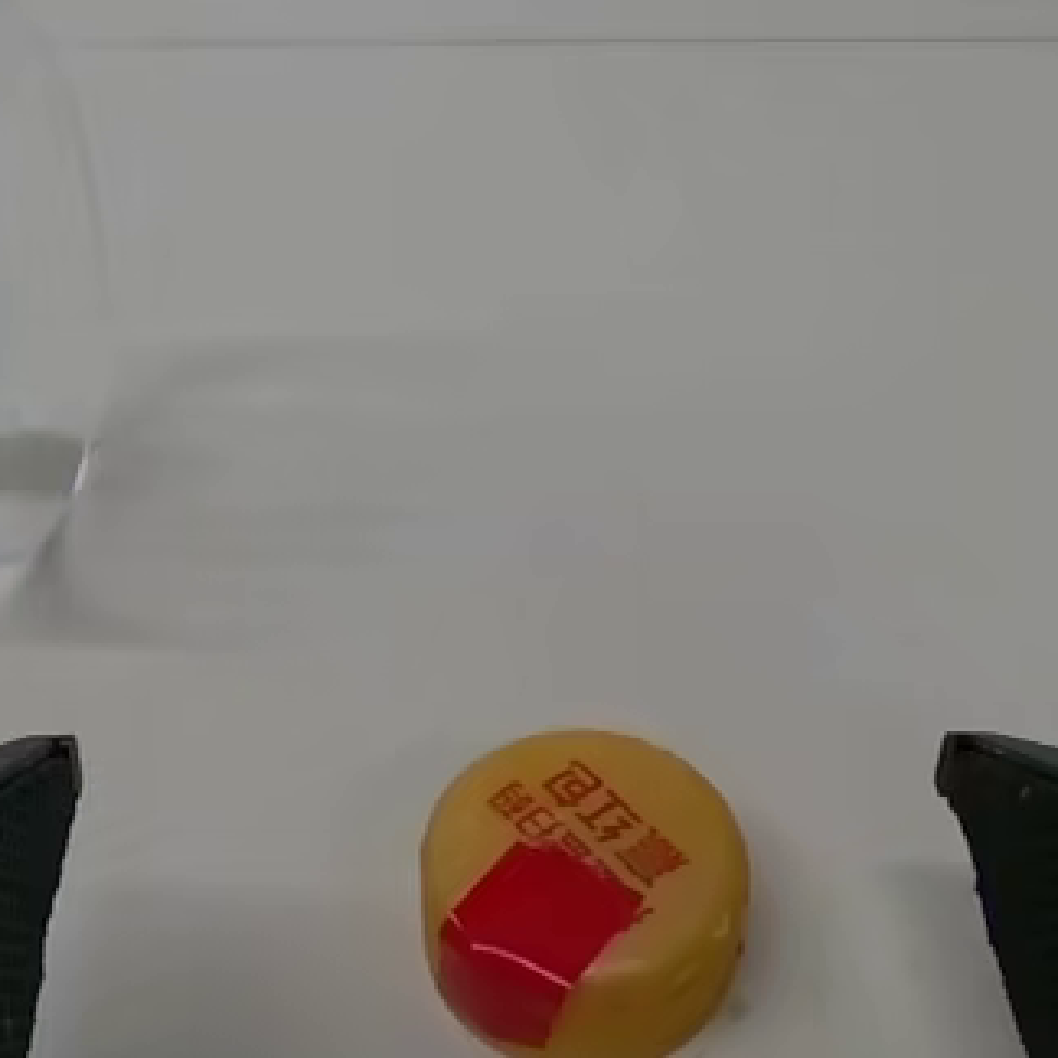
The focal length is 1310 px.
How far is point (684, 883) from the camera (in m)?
0.107
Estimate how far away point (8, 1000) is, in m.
0.087
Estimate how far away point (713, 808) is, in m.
0.112
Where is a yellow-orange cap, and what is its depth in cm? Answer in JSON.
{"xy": [589, 893], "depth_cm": 10.7}
